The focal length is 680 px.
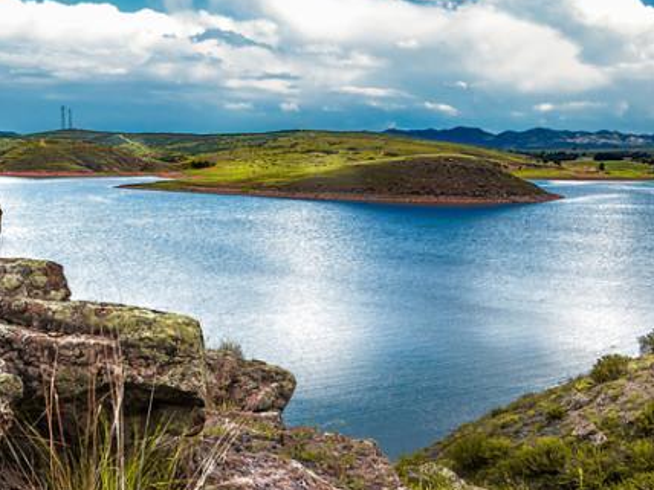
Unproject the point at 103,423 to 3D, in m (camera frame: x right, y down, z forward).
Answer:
(-2.05, 1.64, 6.25)

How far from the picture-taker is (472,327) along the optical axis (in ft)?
129

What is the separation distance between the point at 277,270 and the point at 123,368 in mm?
52403

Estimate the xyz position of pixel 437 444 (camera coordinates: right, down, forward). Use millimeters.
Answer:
(3267, 5906, 19899)

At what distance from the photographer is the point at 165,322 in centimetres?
696

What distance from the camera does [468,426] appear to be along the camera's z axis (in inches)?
806

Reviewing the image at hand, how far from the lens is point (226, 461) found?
7.30 metres

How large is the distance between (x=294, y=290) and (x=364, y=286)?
6.38m

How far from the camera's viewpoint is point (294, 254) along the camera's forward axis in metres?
68.7

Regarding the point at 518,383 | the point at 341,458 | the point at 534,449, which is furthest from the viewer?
the point at 518,383

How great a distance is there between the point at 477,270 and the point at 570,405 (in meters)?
44.2

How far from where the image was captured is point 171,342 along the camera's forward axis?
22.3ft

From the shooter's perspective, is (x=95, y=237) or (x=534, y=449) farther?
(x=95, y=237)

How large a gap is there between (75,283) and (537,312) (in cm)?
3198

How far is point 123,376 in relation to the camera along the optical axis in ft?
19.4

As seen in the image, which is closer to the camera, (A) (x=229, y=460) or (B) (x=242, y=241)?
(A) (x=229, y=460)

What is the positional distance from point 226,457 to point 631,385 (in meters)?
13.1

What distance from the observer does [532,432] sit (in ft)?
54.5

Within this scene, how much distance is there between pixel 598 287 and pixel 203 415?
5000 cm

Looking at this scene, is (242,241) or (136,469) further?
(242,241)

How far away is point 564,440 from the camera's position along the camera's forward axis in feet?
48.3

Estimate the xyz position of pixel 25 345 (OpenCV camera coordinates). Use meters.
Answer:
(-2.75, 0.92, 6.23)

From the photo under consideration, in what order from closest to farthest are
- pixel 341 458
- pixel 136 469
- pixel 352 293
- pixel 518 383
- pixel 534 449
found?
pixel 136 469 → pixel 341 458 → pixel 534 449 → pixel 518 383 → pixel 352 293
